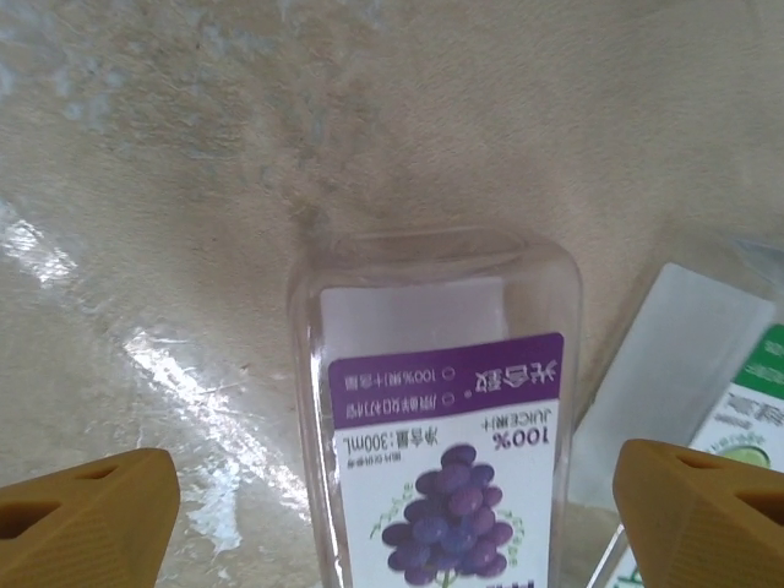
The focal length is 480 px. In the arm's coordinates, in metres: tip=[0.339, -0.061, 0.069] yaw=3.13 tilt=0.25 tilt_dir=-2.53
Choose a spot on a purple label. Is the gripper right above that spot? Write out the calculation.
Purple label: at (404, 386)
Going straight down, the gripper lands at: (379, 430)
Error right in the image ≈ 0.006 m
Error up in the image ≈ 0.011 m
Image right, in the arm's axes = (cos(yaw), sin(yaw)) = (cos(3.13), sin(3.13)) = (-1.000, 0.012)
Image up, in the arm's axes = (-sin(yaw), cos(yaw)) = (-0.012, -1.000)
Move = error right · image right + error up · image up = 0.006 · (-1.000, 0.012) + 0.011 · (-0.012, -1.000) = (-0.006, -0.011) m
New position = tip + move = (0.339, -0.061) + (-0.006, -0.011) = (0.333, -0.072) m
Length of the move = √((-0.006)² + (-0.011)²) = 0.013 m
Lined up (within 0.02 m)? 0.013 < 0.02, so yes
